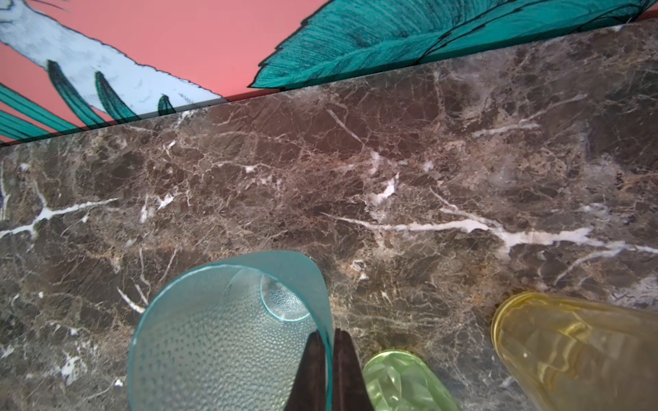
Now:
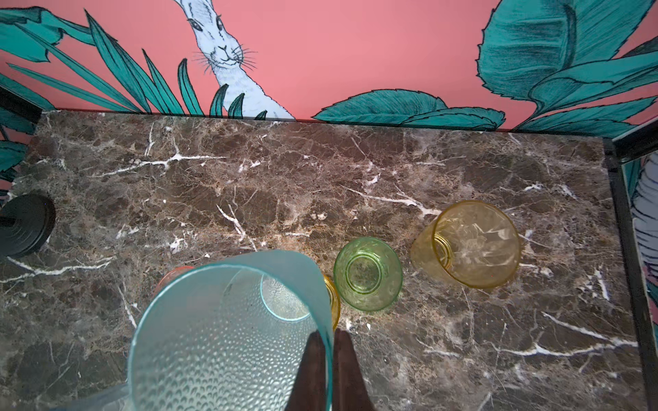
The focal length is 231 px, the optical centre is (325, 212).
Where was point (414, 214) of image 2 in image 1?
[486, 251]
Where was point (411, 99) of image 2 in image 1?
out of view
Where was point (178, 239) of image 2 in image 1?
[71, 359]
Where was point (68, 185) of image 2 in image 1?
out of view
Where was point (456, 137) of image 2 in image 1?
[556, 55]
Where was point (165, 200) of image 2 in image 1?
[41, 294]
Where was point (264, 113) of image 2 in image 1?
[166, 100]
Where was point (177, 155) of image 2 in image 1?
[45, 211]
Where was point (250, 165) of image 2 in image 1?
[157, 206]
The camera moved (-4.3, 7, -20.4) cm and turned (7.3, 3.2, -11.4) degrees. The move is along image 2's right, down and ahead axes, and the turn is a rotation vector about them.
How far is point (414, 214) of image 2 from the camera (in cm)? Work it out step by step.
Same point in image 1: (486, 251)
Lens distortion: small
With the camera's turn undone = (486, 251) rotated by (-7.3, -3.2, 11.4) degrees = (460, 310)
Parallax in y = 310 - 214 = 96 px
Pixels from centre = 310 - 212 = 98 px
Depth = (focal length * move down - pixels from centre * move ahead) / parallax = (231 * 7 - 98 * (-20.4)) / 96 = (1617 - (-1999.2)) / 96 = 3616.2 / 96 = 37.7 cm
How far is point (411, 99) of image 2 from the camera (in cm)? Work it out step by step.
Same point in image 1: out of view, so can't triangulate
Estimated depth ≈ 38.3 cm
